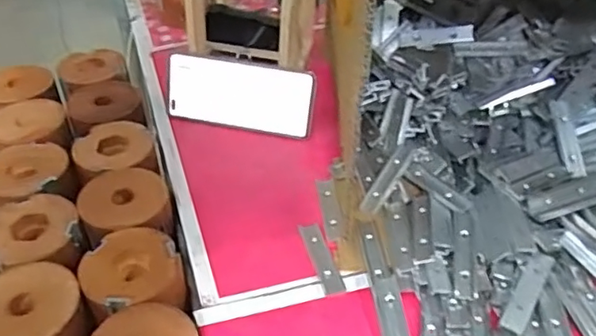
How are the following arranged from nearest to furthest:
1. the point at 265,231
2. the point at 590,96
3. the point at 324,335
1. the point at 324,335
2. the point at 265,231
3. the point at 590,96

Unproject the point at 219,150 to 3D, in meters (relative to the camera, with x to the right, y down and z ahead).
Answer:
(-0.085, -0.018, 0.615)

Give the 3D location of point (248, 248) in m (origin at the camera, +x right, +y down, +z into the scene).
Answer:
(-0.044, 0.072, 0.508)

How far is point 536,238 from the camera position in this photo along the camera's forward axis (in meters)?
0.486

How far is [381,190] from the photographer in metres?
0.540

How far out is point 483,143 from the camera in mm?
608

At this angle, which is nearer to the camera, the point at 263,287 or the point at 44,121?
the point at 263,287

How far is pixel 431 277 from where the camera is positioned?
0.469m

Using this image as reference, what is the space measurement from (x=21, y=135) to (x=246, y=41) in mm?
266

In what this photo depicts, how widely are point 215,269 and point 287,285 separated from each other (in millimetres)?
63

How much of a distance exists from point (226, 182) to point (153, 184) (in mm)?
78

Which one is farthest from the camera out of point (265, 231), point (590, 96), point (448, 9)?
point (448, 9)

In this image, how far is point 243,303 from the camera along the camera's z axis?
463mm

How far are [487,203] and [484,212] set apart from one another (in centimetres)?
1.2

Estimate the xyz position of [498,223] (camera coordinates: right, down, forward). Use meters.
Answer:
(0.175, 0.049, 0.498)

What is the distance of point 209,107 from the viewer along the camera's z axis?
632 mm

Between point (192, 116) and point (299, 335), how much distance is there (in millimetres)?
298

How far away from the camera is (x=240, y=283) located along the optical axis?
47.7cm

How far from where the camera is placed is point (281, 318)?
45.3 centimetres

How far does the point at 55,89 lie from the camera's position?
648 mm

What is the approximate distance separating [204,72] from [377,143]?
0.202 m

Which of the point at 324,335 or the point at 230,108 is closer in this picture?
the point at 324,335
